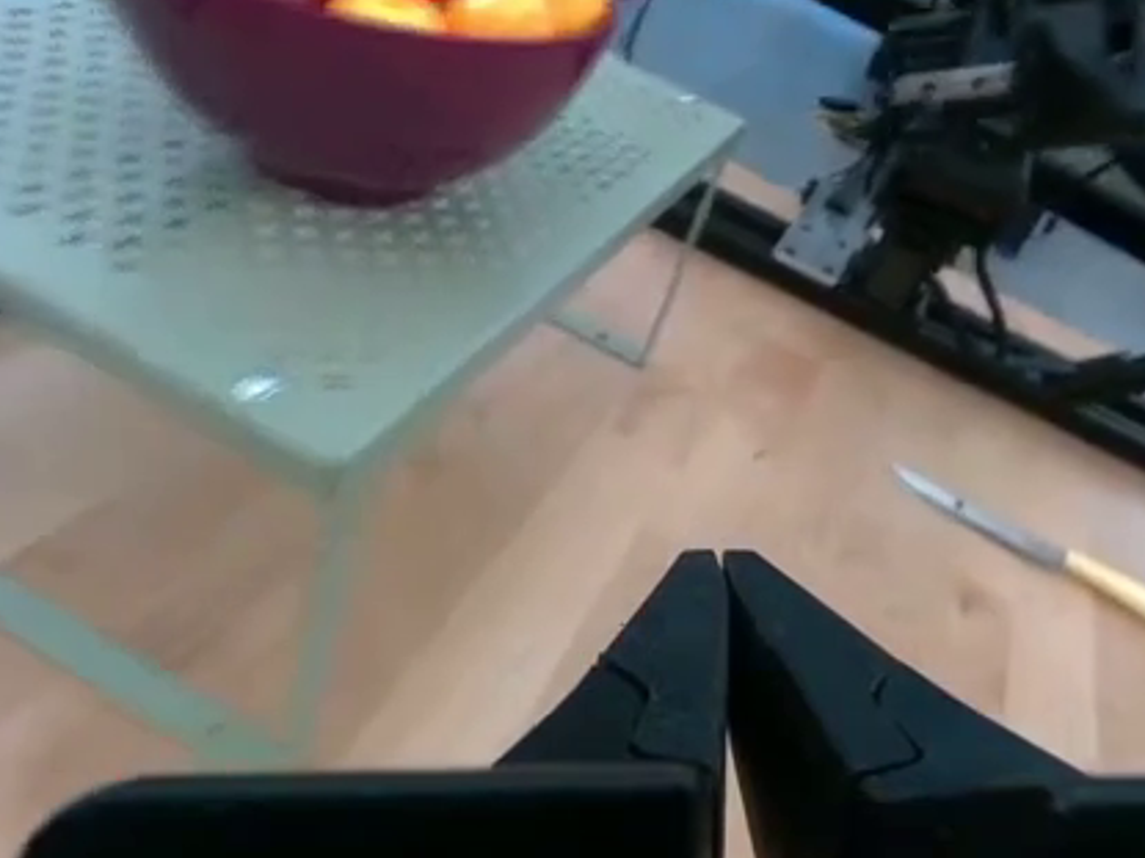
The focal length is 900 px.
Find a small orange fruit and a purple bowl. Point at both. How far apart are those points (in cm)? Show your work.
Small orange fruit: pixel (498, 6), depth ≈ 22.5 cm
Purple bowl: pixel (368, 111), depth ≈ 21.3 cm
Offset in the image plane ≈ 4.3 cm
Depth offset = 22.5 − 21.3 = 1.2 cm
Distance = √(offset in the image plane² + depth offset²) = √(4.3² + 1.2²) = 4.5 cm
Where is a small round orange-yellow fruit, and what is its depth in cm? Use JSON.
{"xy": [387, 4], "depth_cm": 21.7}
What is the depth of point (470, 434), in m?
0.44
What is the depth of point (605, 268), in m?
0.59
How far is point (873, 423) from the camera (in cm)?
55.5
